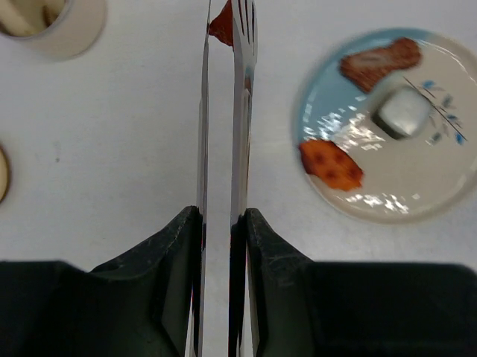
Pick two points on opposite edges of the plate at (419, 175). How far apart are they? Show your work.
Physical span ≈ 20.6 cm
Opposite edges: (386, 29), (386, 222)
Span in the image = 222 − 29 = 193 px
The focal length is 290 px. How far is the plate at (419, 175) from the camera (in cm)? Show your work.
Distance = focal length × physical span ÷ span in the image = 290 × 20.6 ÷ 193 = 31.0 cm
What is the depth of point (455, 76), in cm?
30.3
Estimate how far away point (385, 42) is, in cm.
30.2
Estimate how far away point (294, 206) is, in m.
0.34
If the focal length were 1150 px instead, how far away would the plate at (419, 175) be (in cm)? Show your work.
Distance = focal length × physical span ÷ span in the image = 1150 × 20.6 ÷ 193 = 122.7 cm
